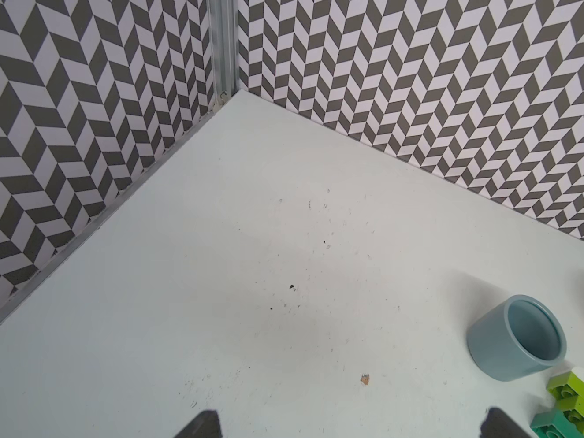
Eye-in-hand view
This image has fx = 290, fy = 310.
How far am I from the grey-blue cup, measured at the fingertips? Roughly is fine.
283 mm
